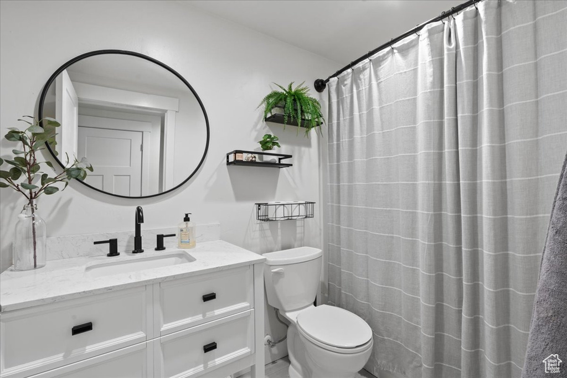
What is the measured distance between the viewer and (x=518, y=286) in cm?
112

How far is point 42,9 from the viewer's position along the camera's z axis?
4.17 feet

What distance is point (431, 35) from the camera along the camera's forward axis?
143 cm

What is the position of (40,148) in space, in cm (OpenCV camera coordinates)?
(-116, -19, 124)

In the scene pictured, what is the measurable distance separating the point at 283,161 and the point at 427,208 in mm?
1078

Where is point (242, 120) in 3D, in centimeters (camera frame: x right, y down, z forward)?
(-29, -48, 185)

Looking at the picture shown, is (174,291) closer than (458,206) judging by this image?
Yes

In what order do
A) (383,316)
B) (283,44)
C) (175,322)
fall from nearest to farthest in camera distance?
(175,322)
(383,316)
(283,44)

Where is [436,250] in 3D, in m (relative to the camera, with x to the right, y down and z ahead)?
(0.83, 0.33, 1.40)

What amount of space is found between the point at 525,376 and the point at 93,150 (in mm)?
1762

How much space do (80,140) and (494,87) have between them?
6.69 ft

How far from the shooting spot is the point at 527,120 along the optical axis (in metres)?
1.11

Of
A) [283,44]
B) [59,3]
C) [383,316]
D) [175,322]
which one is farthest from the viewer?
[283,44]

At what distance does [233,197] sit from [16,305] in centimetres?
115

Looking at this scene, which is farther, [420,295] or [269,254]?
[269,254]

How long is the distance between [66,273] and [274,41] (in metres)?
1.96

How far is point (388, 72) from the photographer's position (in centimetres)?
168

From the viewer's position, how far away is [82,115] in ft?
4.44

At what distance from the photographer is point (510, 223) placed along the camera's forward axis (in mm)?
1162

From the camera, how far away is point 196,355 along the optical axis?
1114mm

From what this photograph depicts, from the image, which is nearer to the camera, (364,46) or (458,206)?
(458,206)

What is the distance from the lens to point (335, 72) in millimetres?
2307

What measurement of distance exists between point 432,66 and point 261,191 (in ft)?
4.26
